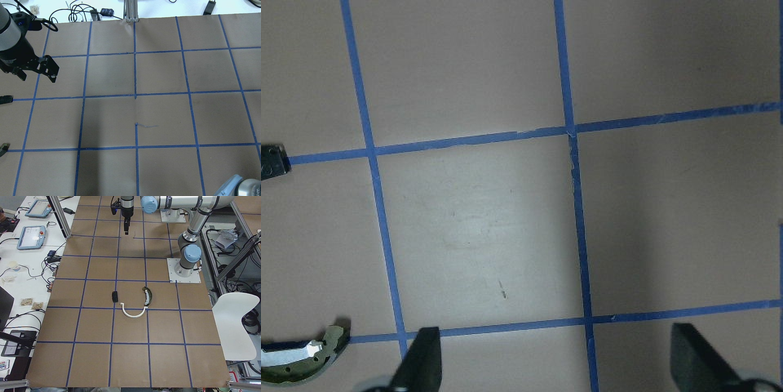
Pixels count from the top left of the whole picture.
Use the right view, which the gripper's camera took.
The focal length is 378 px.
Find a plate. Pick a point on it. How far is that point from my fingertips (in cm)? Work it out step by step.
Where the fingertips would meet: pixel (553, 333), depth ≈ 16.0 cm
Plate: pixel (273, 161), depth ≈ 44.9 cm
Forward = object depth - fingertip depth = 44.9 - 16.0 = 28.9 cm
Right of the fingertips ≈ -31.1 cm
Down from the fingertips ≈ -10.1 cm
Distance = sqrt(forward^2 + right^2 + down^2) = sqrt(28.9^2 + (-31.1)^2 + (-10.1)^2) = 43.6 cm
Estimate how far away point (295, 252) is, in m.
0.477
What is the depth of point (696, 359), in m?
0.124
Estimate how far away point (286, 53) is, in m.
0.438
